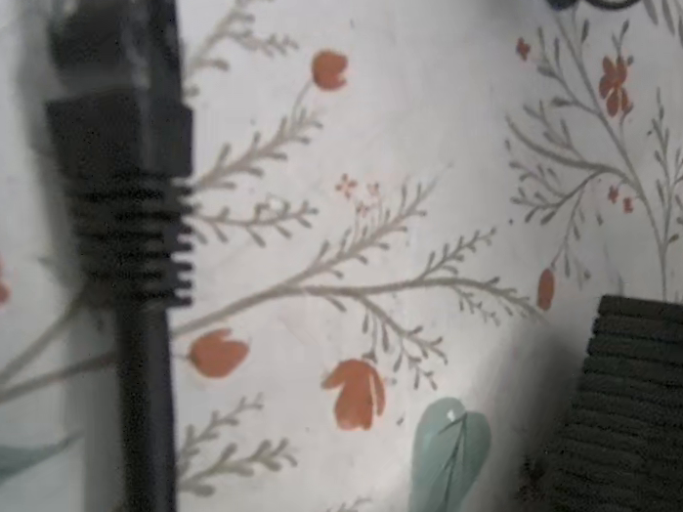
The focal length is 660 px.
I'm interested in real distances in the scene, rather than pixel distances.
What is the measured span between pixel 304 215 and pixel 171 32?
31mm

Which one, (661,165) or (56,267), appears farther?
(661,165)

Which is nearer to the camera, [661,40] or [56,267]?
[56,267]

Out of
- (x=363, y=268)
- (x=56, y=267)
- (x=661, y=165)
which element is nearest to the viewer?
(x=56, y=267)

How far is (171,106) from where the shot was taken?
0.081 meters

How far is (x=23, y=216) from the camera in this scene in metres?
0.084

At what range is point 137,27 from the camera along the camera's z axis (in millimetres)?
80

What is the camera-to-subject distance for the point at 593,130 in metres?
0.149

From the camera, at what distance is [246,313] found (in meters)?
0.098

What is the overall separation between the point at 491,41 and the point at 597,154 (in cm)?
3.8

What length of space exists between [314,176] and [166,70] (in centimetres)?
2.9

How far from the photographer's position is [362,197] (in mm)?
111

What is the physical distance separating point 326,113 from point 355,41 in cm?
1.3

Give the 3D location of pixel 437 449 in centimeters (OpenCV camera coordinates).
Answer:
(1.8, 3.3, 11.6)

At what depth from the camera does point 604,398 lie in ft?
0.371

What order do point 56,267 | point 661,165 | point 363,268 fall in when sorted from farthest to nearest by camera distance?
point 661,165
point 363,268
point 56,267

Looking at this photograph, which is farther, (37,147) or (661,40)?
(661,40)

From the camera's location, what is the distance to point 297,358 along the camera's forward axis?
0.102 metres

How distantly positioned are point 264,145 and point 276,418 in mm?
37

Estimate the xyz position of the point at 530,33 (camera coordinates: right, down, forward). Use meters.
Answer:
(0.039, -0.041, 0.138)

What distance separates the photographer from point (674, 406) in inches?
4.17

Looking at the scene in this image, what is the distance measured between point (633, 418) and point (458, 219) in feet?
0.153

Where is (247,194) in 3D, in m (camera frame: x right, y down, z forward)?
(-0.012, -0.007, 0.100)
